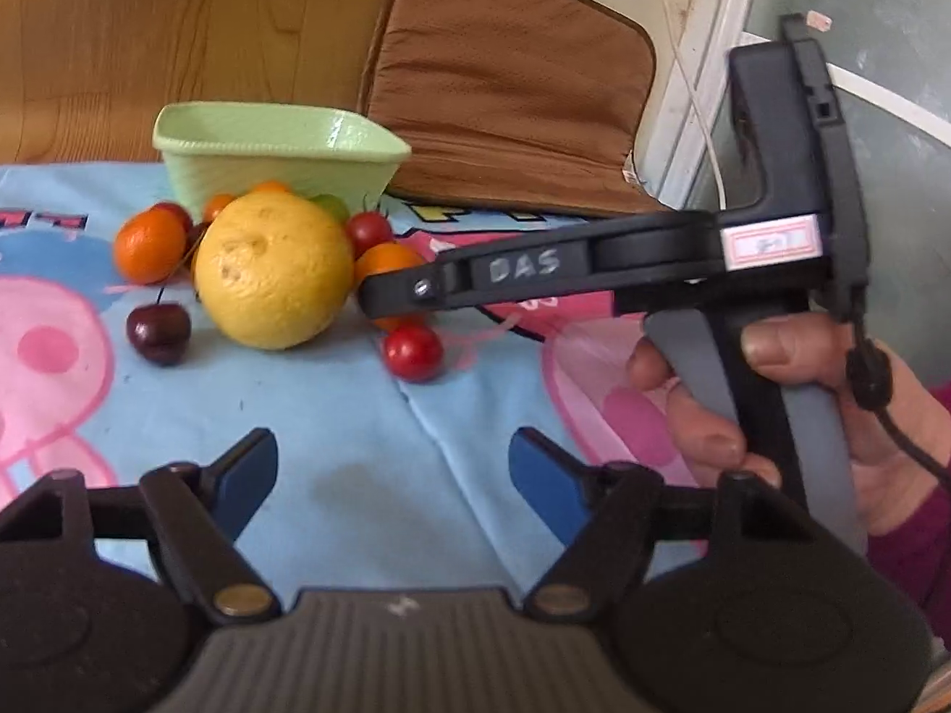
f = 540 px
* **more distant of the dark cherry @ (161, 326) / the pale green basket:** The pale green basket.
* **distance between the brown cushion @ (515, 87) and the yellow fruit @ (273, 261):** 17.4 inches.
* **distant one of the brown cushion, the yellow fruit @ (273, 261):** The brown cushion.
* **the yellow fruit @ (273, 261) aperture needed:** 2.5 inches.
